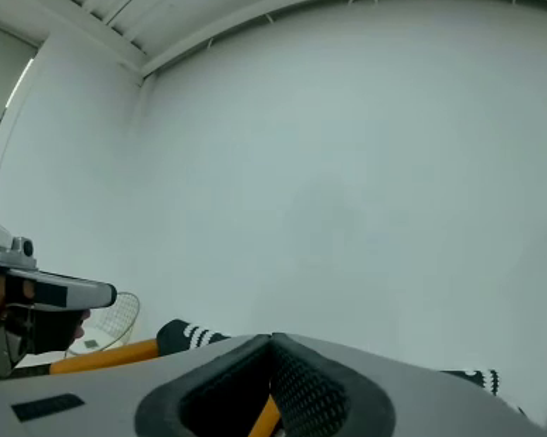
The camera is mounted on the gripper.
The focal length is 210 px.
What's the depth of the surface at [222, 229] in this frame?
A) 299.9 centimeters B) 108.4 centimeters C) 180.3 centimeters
B

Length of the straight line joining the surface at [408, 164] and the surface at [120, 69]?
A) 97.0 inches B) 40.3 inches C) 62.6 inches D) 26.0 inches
A

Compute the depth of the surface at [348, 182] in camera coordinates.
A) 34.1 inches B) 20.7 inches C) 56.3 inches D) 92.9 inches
A

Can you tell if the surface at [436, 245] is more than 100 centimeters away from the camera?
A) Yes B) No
B

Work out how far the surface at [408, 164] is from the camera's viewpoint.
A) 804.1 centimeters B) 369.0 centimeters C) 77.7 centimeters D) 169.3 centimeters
C

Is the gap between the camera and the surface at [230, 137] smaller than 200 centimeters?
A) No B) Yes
B

